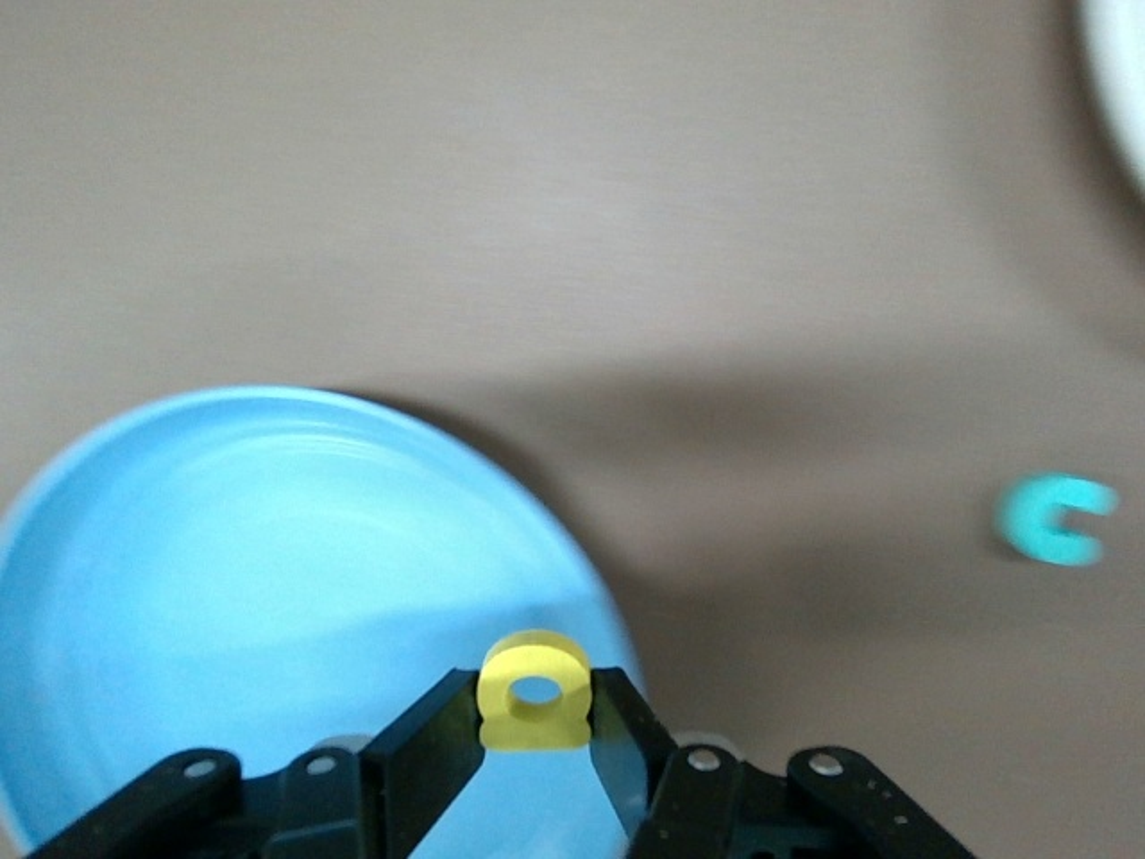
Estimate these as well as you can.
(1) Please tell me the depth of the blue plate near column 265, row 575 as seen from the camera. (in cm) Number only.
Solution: 20.4
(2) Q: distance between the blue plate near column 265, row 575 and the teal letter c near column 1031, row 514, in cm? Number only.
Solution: 21.9
